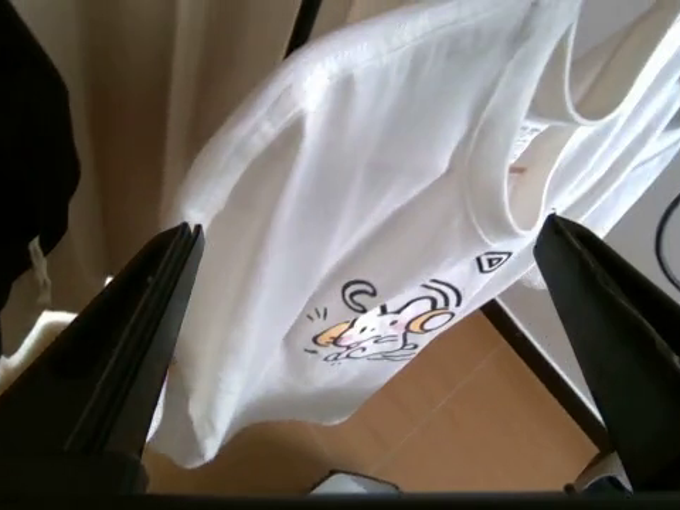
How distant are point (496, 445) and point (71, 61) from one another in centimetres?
150.3

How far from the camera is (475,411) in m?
1.521

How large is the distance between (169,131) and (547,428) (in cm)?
151.6

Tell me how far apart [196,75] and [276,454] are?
985 mm

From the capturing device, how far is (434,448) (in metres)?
1.405

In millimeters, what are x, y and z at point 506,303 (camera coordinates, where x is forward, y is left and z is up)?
(1674, -603, -176)

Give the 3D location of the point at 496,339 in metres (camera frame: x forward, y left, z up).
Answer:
(1.722, -0.584, -0.314)

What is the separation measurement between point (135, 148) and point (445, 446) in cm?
121.1

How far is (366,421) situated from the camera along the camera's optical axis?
1.378 m

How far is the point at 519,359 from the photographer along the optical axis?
170.2 cm

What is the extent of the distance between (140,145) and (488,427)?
1.333 metres

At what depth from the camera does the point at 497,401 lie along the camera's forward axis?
157.1cm

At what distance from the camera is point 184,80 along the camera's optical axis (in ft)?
2.257

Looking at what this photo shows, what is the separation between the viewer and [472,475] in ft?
4.574

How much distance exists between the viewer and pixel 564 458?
1533mm

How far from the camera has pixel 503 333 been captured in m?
1.729

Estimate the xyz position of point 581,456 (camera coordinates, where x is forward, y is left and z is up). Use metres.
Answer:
(1.548, -0.815, -0.682)
